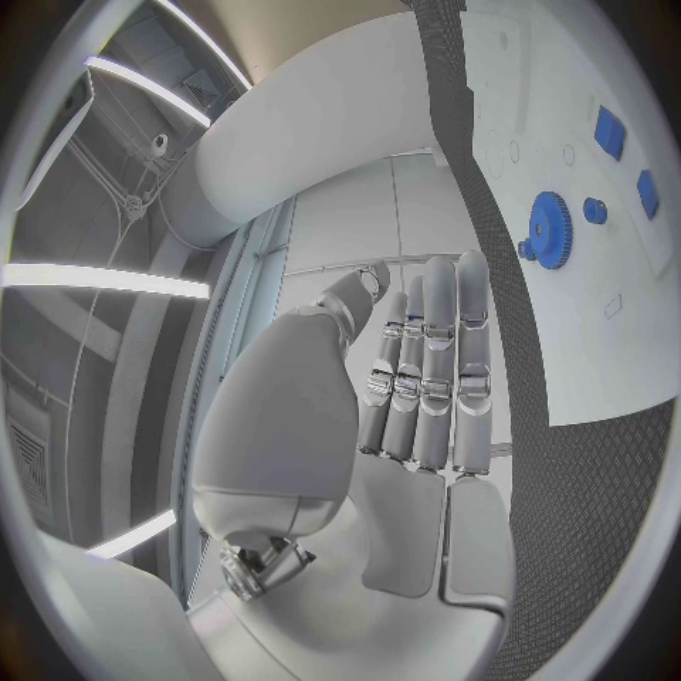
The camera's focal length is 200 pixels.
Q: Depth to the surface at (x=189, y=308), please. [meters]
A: 1.490 meters
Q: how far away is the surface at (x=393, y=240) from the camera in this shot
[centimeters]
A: 113.7 centimeters
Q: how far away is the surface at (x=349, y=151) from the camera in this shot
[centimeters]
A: 106.3 centimeters
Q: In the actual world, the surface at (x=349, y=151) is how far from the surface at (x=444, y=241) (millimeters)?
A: 792 millimeters
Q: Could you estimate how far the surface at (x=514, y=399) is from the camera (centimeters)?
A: 24.3 centimeters
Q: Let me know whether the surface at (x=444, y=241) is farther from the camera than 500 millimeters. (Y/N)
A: Y
